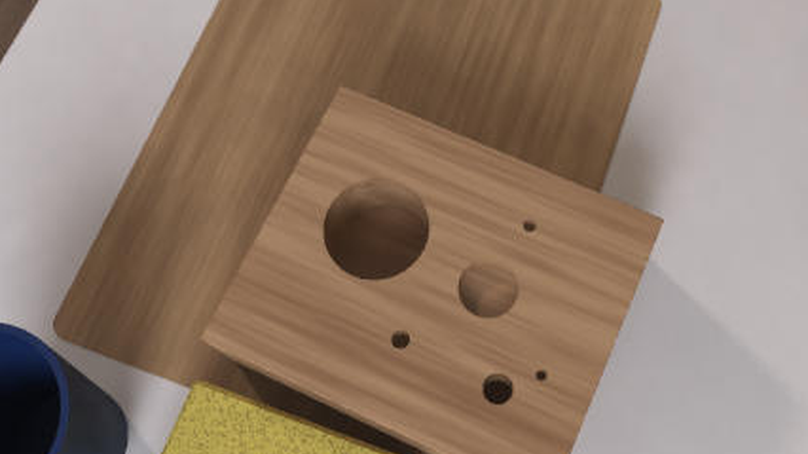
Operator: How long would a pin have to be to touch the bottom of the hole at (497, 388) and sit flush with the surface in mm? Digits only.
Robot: 20
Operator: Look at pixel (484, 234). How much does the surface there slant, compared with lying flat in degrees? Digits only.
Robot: 0
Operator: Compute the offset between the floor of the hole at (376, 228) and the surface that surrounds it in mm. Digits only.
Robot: 35
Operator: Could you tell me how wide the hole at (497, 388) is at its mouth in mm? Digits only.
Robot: 12
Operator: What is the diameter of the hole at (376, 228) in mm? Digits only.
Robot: 43
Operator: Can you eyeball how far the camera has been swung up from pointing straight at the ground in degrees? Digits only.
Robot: 18
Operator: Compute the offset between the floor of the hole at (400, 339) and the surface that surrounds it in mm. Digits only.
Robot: 8
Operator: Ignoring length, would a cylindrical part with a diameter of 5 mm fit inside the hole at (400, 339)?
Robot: Yep.
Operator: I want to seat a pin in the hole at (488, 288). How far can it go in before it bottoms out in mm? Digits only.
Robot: 7
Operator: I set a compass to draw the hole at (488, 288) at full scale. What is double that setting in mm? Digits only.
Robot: 24
